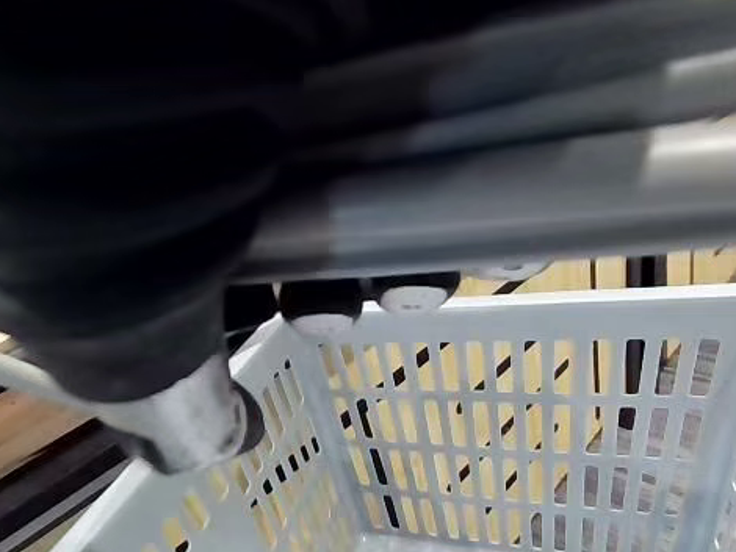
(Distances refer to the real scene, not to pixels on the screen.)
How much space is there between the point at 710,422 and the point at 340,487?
22.2cm

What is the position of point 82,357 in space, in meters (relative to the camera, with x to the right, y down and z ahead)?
(-0.040, 0.011, 0.061)

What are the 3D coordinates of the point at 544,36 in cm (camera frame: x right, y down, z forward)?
(1.9, -2.6, 5.6)

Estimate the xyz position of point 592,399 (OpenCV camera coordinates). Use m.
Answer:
(0.124, 0.070, 0.275)

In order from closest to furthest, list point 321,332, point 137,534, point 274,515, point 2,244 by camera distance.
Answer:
1. point 2,244
2. point 321,332
3. point 137,534
4. point 274,515

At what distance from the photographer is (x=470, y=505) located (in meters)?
0.339

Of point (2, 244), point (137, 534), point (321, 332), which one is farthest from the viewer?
point (137, 534)

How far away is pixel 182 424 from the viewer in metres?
0.079

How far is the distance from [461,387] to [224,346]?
0.786 ft

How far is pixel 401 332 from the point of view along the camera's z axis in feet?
0.946

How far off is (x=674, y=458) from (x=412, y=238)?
0.293 meters

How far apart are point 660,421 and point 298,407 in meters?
0.212

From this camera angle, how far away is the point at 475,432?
303 millimetres

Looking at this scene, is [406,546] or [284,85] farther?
[406,546]

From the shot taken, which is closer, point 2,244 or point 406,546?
point 2,244

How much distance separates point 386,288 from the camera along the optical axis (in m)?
0.102

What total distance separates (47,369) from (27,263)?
2.3cm

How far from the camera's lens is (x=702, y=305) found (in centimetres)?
24.4

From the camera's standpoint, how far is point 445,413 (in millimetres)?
302

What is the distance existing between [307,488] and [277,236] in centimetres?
27.1

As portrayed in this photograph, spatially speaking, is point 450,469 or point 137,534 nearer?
point 137,534

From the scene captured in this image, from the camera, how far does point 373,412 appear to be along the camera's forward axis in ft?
1.023

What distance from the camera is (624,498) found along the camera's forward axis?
0.964 feet
